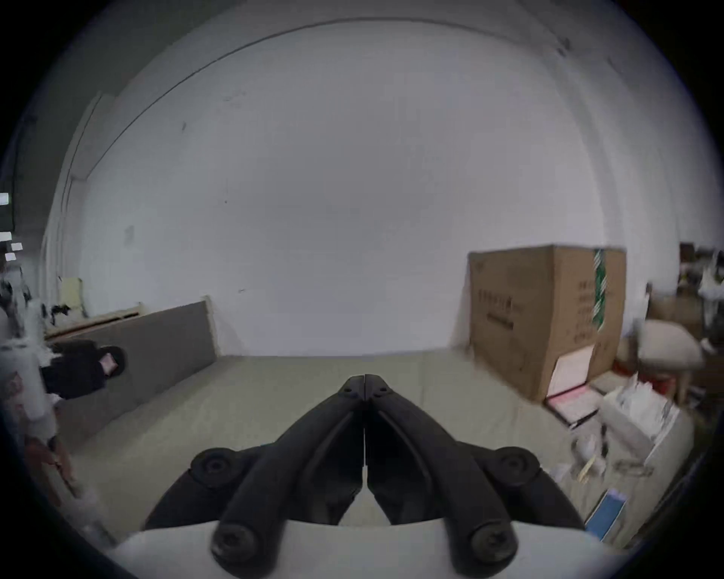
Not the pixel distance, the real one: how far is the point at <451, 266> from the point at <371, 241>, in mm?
429mm
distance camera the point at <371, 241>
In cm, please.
105.0cm
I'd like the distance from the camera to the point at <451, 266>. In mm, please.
1046mm
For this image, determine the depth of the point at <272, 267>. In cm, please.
108.6cm
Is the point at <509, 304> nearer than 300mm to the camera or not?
no
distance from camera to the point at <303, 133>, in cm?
99.3cm
